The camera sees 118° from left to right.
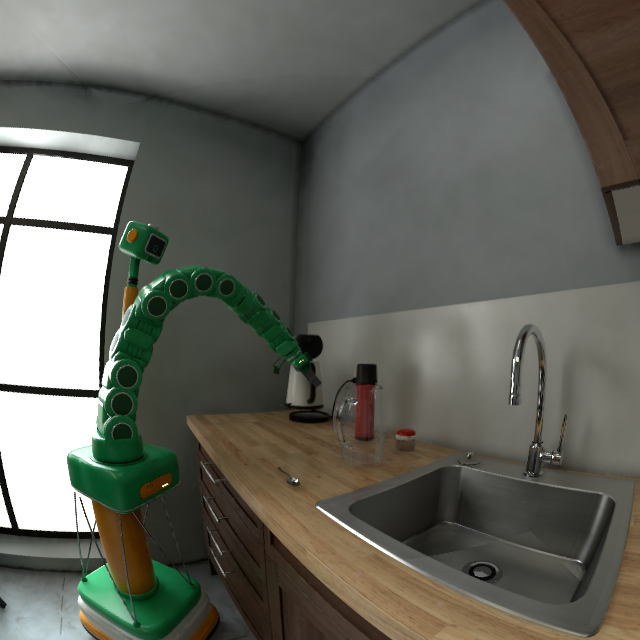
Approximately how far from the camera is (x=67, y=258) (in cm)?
121.7

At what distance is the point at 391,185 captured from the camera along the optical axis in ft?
3.813

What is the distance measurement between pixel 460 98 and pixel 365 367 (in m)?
1.040

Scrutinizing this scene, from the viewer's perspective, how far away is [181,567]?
3.888 feet

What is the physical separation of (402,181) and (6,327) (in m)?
1.978

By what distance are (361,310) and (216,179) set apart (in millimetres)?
1066

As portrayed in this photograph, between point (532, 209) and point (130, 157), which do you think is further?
point (130, 157)

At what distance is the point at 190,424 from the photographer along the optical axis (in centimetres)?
116.6

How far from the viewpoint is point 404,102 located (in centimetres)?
109.3

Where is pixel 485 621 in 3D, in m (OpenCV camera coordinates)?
(0.182, 0.331, 0.191)

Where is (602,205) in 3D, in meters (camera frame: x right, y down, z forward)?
(0.694, -0.281, 0.506)

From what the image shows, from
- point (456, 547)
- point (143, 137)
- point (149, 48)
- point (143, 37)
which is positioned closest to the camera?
point (456, 547)

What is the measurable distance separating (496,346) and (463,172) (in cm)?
56.9

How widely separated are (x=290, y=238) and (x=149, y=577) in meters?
1.796

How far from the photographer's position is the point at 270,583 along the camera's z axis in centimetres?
57.5

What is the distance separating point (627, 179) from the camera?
262 millimetres

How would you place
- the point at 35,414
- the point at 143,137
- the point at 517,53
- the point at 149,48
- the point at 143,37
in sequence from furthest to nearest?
the point at 143,137 → the point at 35,414 → the point at 149,48 → the point at 143,37 → the point at 517,53

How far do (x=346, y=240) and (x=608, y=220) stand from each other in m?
1.077

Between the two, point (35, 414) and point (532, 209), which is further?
point (35, 414)

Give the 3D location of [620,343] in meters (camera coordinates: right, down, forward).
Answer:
(0.684, 0.054, 0.475)

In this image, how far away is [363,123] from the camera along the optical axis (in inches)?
52.35

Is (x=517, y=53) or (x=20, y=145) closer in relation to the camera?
(x=517, y=53)

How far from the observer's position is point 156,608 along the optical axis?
0.623 metres
